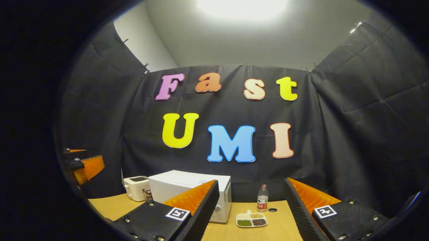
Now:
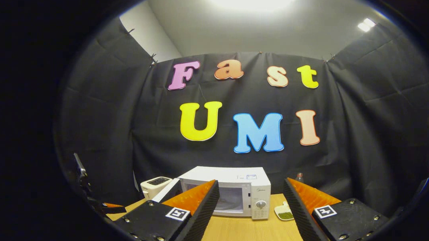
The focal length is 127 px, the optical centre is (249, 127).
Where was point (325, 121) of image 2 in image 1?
[302, 134]
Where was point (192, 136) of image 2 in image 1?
[171, 143]
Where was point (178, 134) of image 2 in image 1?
[160, 141]
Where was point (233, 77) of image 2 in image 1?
[211, 90]
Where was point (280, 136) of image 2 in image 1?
[252, 148]
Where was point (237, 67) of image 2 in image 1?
[216, 80]
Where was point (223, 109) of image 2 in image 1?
[200, 120]
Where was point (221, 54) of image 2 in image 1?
[205, 67]
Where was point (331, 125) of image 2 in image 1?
[308, 138]
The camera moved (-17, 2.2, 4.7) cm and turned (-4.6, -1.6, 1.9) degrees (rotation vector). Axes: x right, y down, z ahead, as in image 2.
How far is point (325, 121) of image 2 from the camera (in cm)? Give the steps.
Same point in image 1: (302, 134)
Lens distortion: too large to triangulate
Estimated depth ≈ 90.1 cm
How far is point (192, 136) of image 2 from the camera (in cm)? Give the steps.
Same point in image 1: (171, 143)
Lens distortion: too large to triangulate
Estimated depth ≈ 81.8 cm
